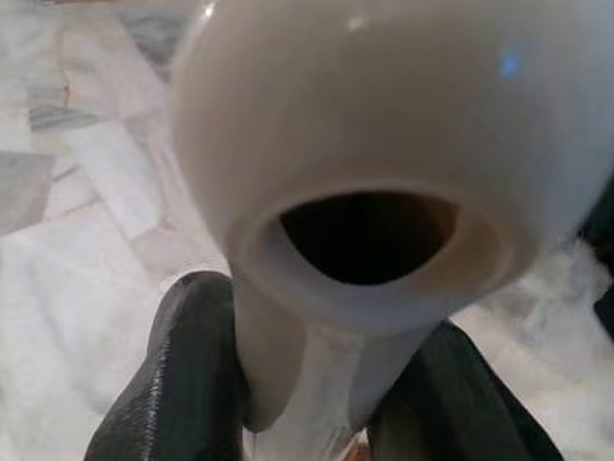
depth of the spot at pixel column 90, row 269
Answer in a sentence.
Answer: The spot at pixel column 90, row 269 has a depth from the camera of 0.980m.
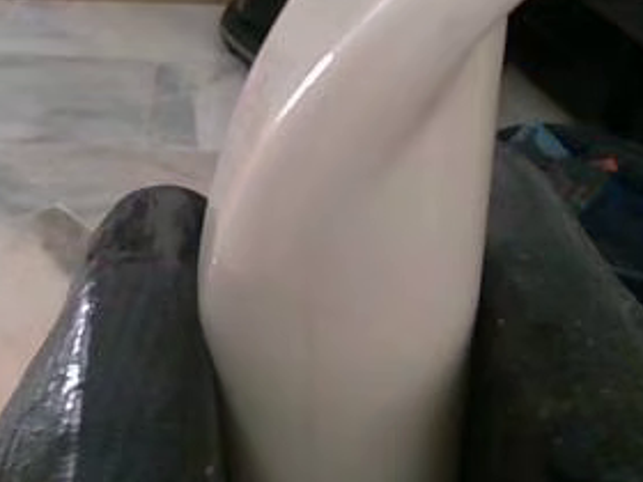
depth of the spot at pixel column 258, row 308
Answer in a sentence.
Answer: The spot at pixel column 258, row 308 has a depth from the camera of 0.062m.
